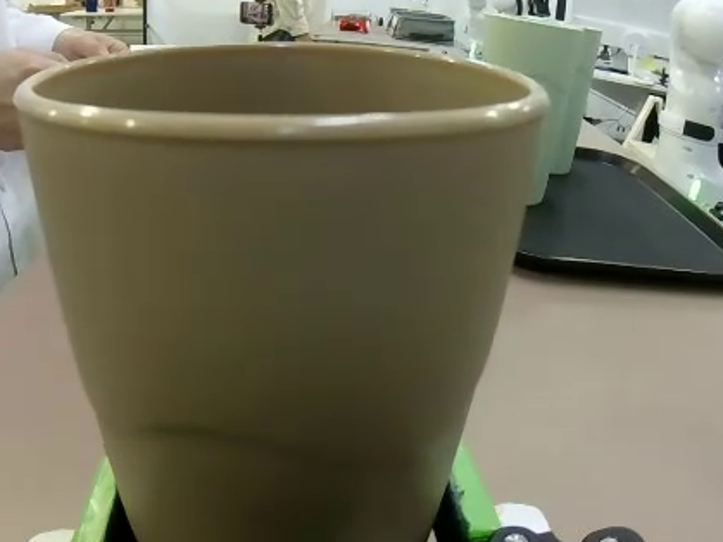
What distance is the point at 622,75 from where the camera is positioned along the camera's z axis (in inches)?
91.90

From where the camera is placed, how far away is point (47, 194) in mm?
67

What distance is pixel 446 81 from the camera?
10.8cm

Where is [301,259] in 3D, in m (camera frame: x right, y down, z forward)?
(-0.006, -0.001, 0.063)

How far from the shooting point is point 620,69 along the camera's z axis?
2.436 metres

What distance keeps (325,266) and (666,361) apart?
33.1 centimetres

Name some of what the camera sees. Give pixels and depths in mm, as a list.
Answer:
- tall tan-brown tapered cup (285, 337): 68 mm

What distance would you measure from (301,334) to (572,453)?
0.754ft

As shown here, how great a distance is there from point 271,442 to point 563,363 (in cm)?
27.8

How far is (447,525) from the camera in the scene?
0.373 ft

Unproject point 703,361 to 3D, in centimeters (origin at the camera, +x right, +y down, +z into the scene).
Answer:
(20.7, 5.4, 33.8)

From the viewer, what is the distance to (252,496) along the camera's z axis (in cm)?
8.2

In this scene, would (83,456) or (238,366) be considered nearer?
(238,366)

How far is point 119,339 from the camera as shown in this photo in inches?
2.80

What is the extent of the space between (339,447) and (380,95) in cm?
6.7

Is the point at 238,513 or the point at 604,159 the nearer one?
the point at 238,513

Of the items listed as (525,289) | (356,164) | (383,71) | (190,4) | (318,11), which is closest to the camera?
(356,164)

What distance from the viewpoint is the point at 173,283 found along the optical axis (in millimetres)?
65
